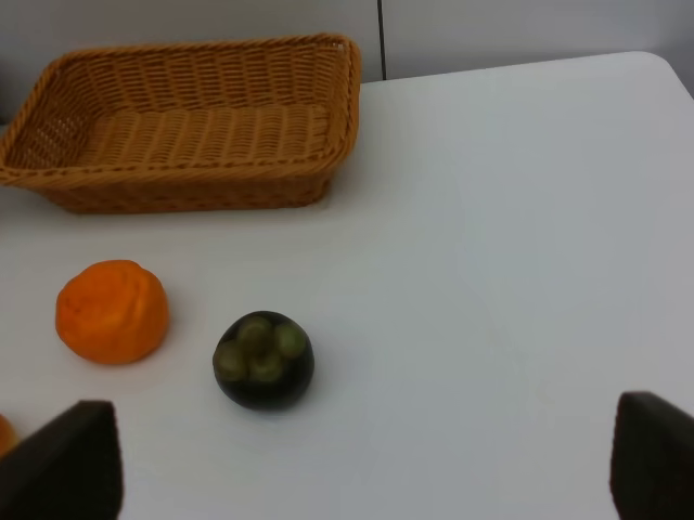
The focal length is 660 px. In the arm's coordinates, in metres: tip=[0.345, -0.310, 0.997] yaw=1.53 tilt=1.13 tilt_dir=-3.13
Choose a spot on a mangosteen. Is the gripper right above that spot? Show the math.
Mangosteen: at (265, 361)
Where the gripper would land: below the image
Error right in the image ≈ -0.063 m
Error up in the image ≈ 0.156 m
Image right, in the arm's axes = (cos(yaw), sin(yaw)) = (cos(1.53), sin(1.53)) = (0.041, 0.999)
Image up, in the arm's axes = (-sin(yaw), cos(yaw)) = (-0.999, 0.041)
Move = error right × image right + error up × image up = -0.063 × (0.041, 0.999) + 0.156 × (-0.999, 0.041) = (-0.158, -0.057) m
Target = tip + move = (0.345, -0.310) + (-0.158, -0.057) = (0.187, -0.367) m
Length of the move = √((-0.158)² + (-0.057)²) = 0.168 m
Lined up (within 0.02 m)? 0.168 ≥ 0.02, so no
